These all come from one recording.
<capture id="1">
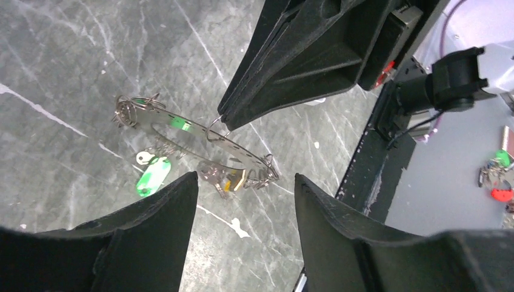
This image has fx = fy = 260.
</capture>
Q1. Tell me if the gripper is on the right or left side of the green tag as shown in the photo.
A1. right

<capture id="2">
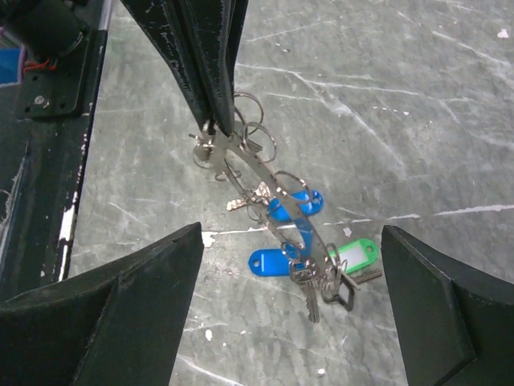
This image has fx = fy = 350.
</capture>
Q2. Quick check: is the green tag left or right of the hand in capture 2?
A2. right

